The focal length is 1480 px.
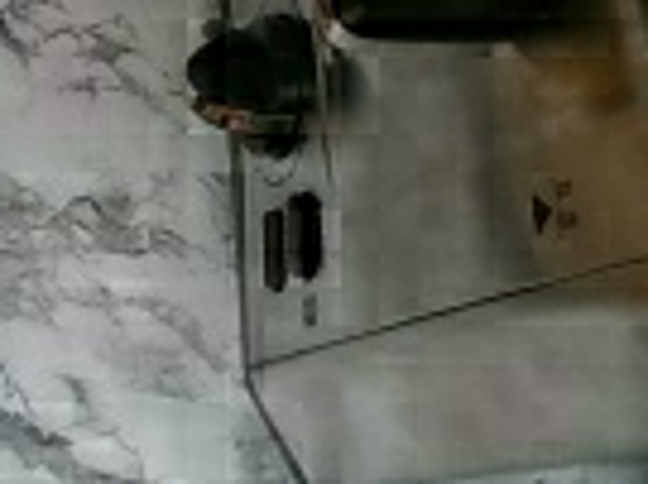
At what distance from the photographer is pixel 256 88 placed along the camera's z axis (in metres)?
0.272

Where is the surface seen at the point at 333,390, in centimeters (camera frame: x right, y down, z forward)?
(0.2, 2.7, 27.2)

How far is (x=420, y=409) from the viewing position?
24.6 cm

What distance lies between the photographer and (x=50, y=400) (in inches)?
12.41

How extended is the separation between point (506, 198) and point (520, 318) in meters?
0.017

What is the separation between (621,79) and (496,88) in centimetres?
2.4

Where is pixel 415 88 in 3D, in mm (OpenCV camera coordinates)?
(14, -25, 238)

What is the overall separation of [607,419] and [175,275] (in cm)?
14.3

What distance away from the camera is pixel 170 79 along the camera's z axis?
13.29 inches

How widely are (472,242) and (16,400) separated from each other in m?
0.131

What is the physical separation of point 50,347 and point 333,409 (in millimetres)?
74

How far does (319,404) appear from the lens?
0.280 m

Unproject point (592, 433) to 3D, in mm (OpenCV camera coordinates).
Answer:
(36, 26, 211)

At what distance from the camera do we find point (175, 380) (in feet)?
1.069

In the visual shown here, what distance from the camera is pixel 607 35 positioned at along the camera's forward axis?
7.77 inches

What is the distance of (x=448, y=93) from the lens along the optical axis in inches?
8.98

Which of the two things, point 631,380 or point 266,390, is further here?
point 266,390

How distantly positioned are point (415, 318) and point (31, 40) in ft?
0.435

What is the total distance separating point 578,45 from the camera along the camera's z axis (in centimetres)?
20.1
